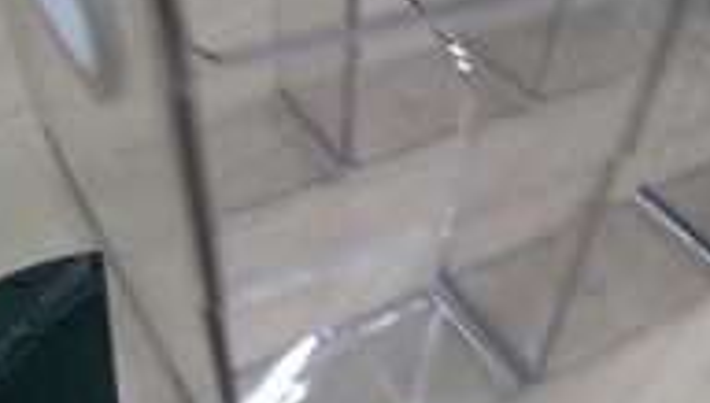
Prompt: Is pixel (53, 171) or is pixel (552, 312) the farther one from the camera?
[A] pixel (53, 171) [B] pixel (552, 312)
Response: [A]

Prompt: Could you check if pixel (149, 390) is closer to the camera than 50 centimetres?
[A] Yes [B] No
Response: [A]

Prompt: Based on this photo, what's the distance between pixel (149, 390) and pixel (563, 393)?
[A] 10.7 centimetres [B] 5.8 centimetres
Response: [A]

Prompt: Judging by depth only, is pixel (530, 341) nearer to the viewer than pixel (94, 341)?
[A] No [B] Yes
Response: [A]

Prompt: Find the distance between pixel (452, 360) and the camera.
[A] 13.5 centimetres [B] 21.4 centimetres
Response: [B]

Prompt: what is distance between pixel (94, 341) and pixel (552, 312)
[A] 9.8 centimetres [B] 27.8 centimetres [C] 16.5 centimetres [D] 5.8 centimetres
Response: [C]

